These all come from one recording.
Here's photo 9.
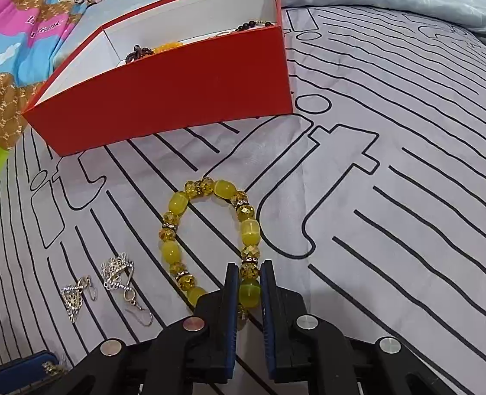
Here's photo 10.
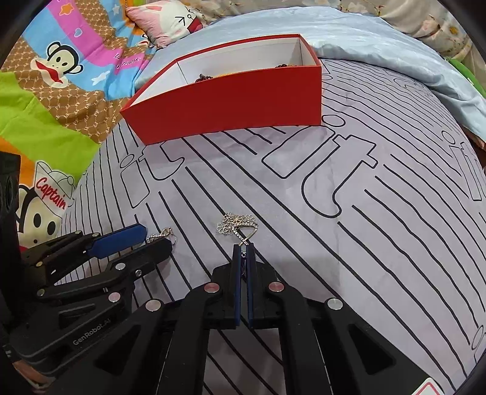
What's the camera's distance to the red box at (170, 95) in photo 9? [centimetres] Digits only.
16.6
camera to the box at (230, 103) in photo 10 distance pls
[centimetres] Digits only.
16.2
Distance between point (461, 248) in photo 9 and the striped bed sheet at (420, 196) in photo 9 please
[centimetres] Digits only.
3.7
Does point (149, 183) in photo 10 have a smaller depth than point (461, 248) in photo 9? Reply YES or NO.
NO
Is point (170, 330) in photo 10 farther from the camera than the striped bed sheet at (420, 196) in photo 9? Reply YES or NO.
NO
